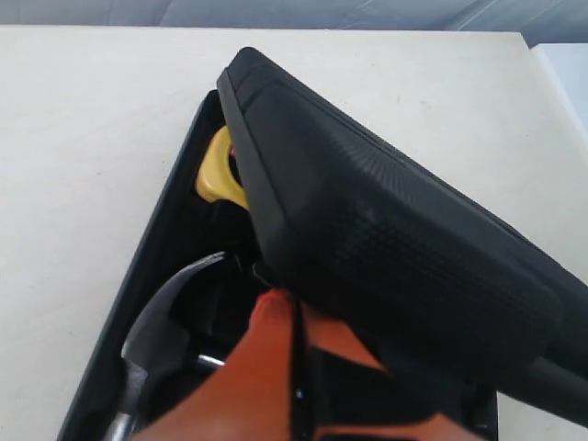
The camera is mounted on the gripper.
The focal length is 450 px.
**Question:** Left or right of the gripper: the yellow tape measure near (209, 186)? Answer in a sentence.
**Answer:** To bring the tool in line with the yellow tape measure near (209, 186), nudge it left.

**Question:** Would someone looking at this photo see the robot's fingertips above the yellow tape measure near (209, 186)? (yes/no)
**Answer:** No.

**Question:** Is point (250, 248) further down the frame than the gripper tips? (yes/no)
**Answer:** No.

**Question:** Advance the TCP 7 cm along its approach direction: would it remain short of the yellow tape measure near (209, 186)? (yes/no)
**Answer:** Yes

